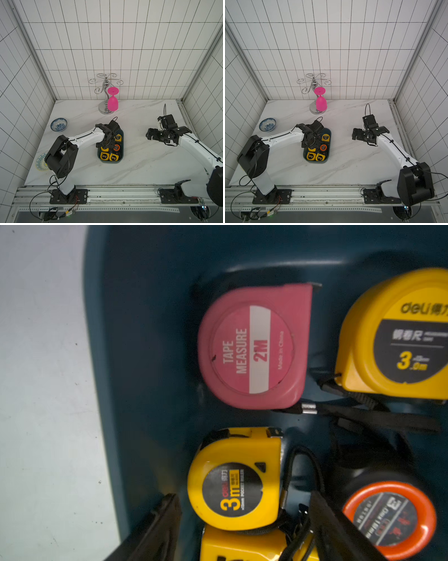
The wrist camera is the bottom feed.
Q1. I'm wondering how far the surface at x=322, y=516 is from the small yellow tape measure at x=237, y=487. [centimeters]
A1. 4.3 centimeters

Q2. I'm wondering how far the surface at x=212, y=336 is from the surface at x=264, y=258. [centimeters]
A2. 5.1 centimeters

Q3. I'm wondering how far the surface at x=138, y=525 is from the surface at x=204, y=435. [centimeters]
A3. 5.9 centimeters

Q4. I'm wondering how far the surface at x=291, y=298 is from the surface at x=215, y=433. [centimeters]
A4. 7.7 centimeters

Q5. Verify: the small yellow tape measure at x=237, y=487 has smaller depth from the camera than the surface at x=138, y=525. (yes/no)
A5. No

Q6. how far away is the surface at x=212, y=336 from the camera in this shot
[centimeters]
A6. 8.8 centimeters

